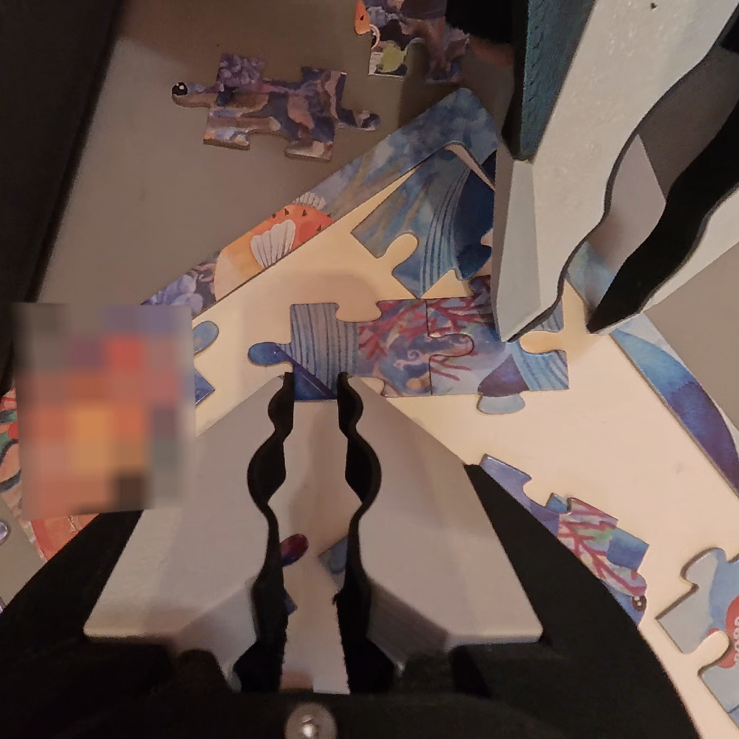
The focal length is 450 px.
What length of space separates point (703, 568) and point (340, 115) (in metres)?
0.20

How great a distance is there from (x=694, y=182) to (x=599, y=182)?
0.03 m

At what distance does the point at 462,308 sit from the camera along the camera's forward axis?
6.48 inches

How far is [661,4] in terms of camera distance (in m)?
0.09

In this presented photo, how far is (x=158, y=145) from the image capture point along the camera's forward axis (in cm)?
16.6

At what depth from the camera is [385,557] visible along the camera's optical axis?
72 mm

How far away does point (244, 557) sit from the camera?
68 mm

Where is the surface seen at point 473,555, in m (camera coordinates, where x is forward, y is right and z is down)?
(0.075, 0.017, 0.032)

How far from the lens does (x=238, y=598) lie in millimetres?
62

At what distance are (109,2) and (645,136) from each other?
0.19 m

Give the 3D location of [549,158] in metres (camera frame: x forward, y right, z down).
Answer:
(0.108, 0.037, -0.043)

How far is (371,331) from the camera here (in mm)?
160

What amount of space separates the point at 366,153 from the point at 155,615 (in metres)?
0.16

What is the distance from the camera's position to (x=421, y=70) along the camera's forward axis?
0.597 feet

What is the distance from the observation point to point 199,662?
2.05 inches

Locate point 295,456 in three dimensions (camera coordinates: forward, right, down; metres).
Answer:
(0.148, -0.027, 0.031)
